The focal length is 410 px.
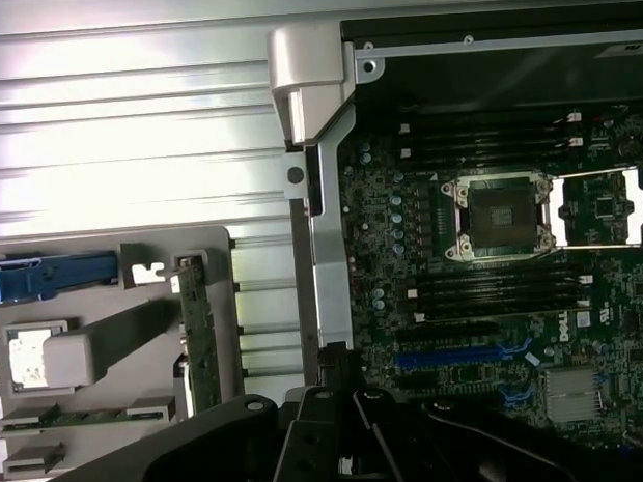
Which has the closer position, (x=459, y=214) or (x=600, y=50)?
(x=600, y=50)

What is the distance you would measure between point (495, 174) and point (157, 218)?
301mm

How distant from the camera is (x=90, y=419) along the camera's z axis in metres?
0.344

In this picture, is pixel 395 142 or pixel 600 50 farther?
pixel 395 142

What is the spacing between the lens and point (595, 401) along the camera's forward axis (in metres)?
0.354

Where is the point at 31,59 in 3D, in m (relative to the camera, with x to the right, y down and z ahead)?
(-0.262, -0.164, 0.363)

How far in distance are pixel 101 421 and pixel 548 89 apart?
1.470 feet

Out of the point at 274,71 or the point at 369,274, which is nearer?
the point at 274,71

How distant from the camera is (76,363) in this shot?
22.4cm

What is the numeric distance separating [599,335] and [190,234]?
0.372 metres

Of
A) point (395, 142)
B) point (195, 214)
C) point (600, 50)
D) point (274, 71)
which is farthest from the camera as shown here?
point (195, 214)

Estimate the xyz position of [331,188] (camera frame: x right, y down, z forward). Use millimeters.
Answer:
(5, -28, 217)

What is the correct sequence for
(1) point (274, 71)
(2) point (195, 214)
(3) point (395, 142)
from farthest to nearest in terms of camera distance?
1. (2) point (195, 214)
2. (3) point (395, 142)
3. (1) point (274, 71)

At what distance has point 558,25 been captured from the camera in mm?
202

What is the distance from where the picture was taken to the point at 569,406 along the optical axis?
1.155 ft

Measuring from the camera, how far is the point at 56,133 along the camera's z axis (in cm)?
36.4

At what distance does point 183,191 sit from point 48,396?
0.223 metres

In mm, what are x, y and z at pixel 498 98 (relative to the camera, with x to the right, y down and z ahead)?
(141, -113, 326)

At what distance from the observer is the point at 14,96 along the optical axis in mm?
363

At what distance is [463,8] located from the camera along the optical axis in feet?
1.185

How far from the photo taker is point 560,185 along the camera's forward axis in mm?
340

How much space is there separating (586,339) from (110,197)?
44.3 cm
